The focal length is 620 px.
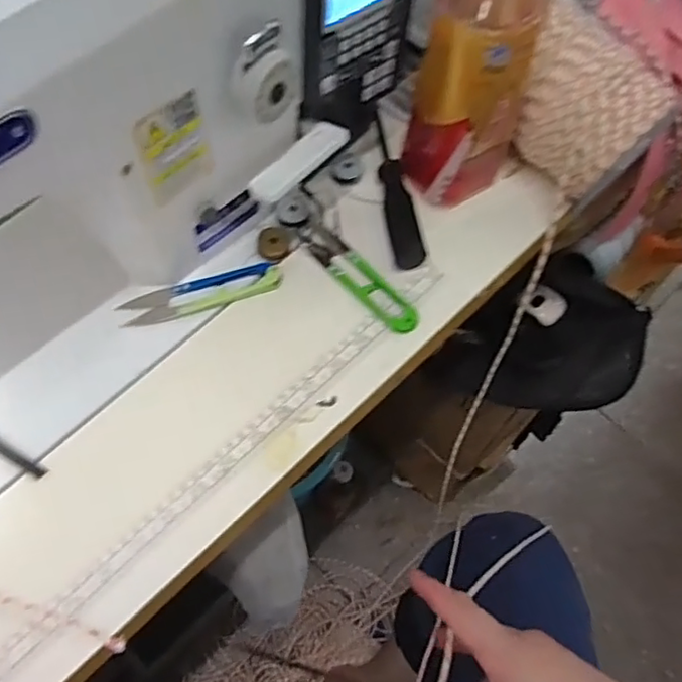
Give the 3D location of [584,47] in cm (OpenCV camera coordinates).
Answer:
(15.8, -18.9, 46.3)

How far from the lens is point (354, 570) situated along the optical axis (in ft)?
3.50

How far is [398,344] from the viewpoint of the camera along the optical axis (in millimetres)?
444

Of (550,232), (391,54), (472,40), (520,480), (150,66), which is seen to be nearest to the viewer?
(150,66)

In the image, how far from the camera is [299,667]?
0.91 m

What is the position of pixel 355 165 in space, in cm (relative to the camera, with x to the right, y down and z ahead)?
(0.8, -13.3, 51.2)

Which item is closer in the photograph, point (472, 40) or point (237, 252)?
point (472, 40)

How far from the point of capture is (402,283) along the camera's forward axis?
1.536ft

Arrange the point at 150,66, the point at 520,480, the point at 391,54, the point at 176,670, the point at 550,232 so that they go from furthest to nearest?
the point at 520,480 > the point at 176,670 > the point at 550,232 > the point at 391,54 > the point at 150,66

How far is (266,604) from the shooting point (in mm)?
530

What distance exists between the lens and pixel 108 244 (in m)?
0.42

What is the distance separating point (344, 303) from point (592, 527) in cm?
88.1

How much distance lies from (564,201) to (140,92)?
1.027 ft

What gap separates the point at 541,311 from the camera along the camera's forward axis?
735 mm

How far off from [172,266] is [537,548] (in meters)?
0.44

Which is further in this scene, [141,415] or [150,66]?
[141,415]

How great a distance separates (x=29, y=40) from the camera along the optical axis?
0.902 ft

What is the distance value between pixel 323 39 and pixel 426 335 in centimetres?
19.4

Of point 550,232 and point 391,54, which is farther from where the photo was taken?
point 550,232

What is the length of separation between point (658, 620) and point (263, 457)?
976 mm

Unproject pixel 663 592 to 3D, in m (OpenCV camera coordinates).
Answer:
(0.553, 0.438, 1.067)

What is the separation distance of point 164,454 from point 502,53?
329 mm

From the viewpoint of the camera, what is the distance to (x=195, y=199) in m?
0.41
